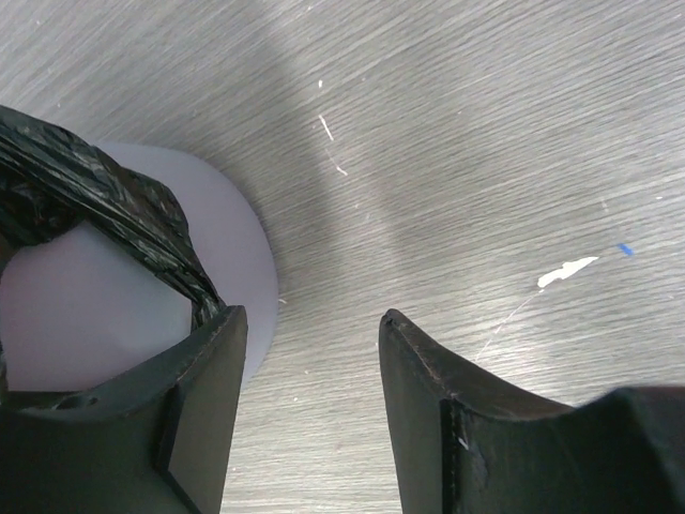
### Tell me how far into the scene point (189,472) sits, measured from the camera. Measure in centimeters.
8.3 cm

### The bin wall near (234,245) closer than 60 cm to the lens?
yes

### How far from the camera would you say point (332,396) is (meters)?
0.305 m

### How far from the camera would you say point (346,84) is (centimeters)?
26.2 cm

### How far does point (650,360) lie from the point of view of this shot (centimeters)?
22.8 cm

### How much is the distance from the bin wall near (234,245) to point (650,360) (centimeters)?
22.1 cm

